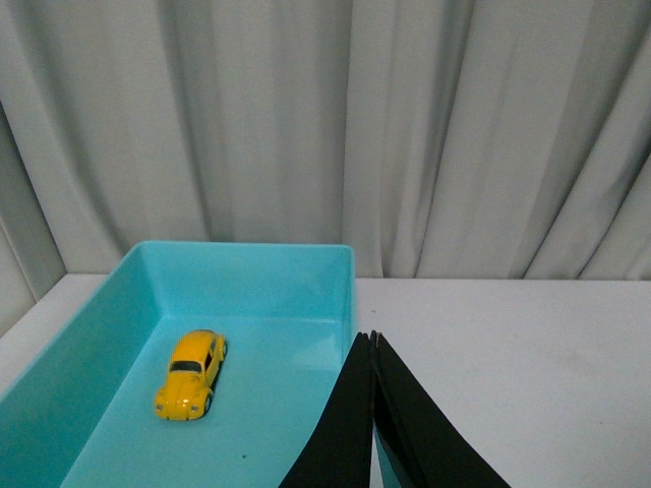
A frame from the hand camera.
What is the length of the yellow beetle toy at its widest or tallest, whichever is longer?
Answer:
About 8.9 centimetres, I think.
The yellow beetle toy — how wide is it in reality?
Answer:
Approximately 4.4 centimetres.
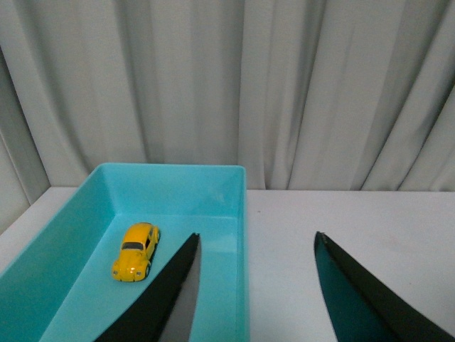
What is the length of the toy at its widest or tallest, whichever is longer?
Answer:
About 8.9 centimetres, I think.
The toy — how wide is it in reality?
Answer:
Approximately 4.4 centimetres.
